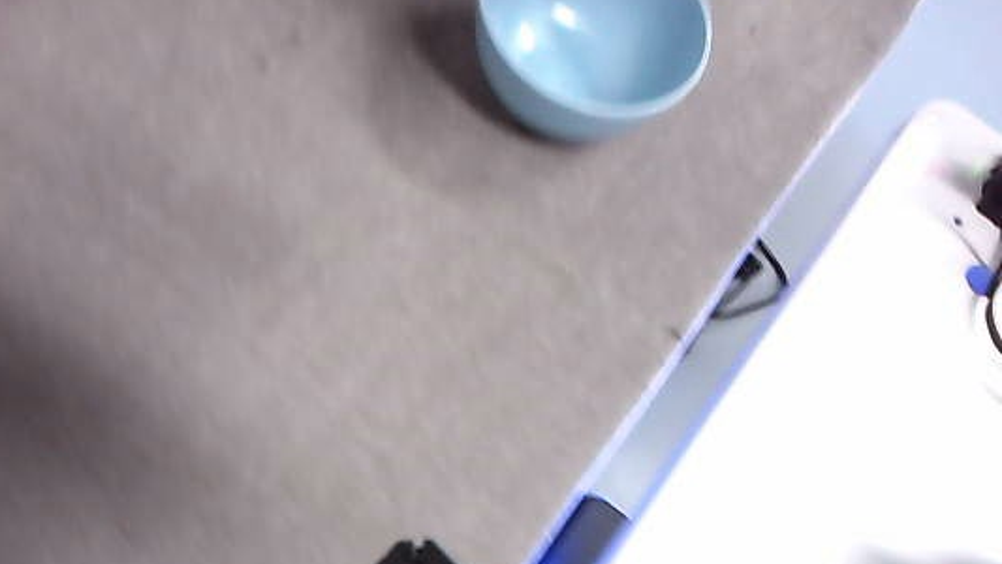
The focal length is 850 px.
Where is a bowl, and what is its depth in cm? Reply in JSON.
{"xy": [593, 31], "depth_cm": 47.7}
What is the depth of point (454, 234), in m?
0.432
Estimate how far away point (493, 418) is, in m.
0.405
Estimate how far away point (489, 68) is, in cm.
43.5
